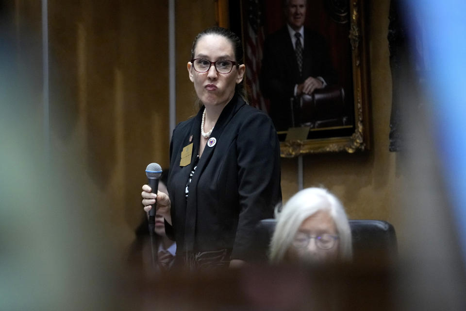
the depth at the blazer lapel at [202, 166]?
2.67 metres
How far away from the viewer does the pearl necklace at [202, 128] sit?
2.83 metres
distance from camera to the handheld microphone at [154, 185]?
2.54 metres
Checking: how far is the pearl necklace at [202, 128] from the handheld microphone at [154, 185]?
0.36 metres
